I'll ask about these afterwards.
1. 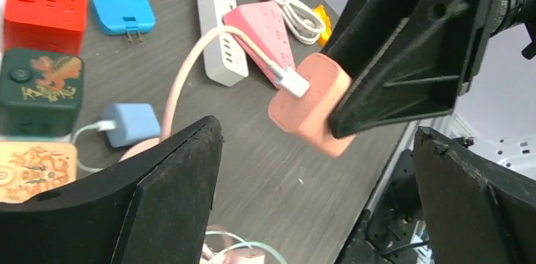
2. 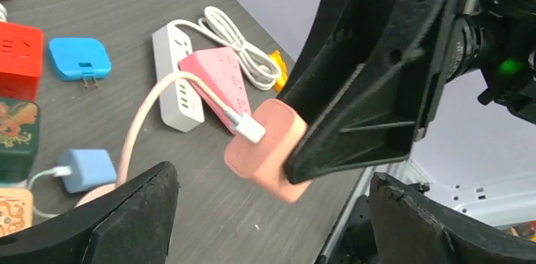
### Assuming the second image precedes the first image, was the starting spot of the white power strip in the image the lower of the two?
yes

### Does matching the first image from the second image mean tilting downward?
yes

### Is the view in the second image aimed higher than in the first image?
yes

